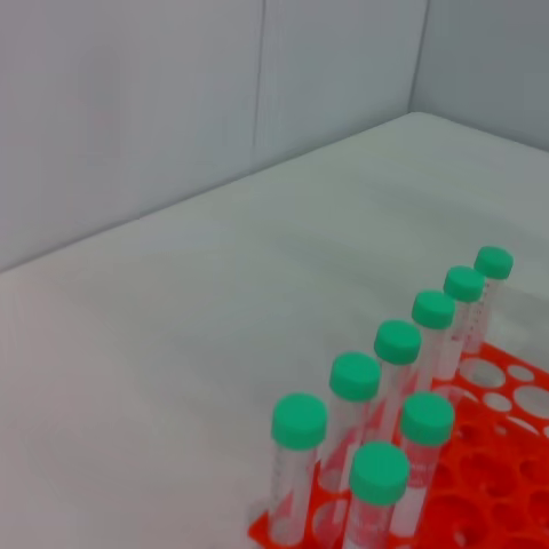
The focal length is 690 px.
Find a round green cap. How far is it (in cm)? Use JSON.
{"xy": [380, 468], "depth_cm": 24.9}
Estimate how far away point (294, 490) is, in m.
0.279
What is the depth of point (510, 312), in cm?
57.9
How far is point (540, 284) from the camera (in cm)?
62.9
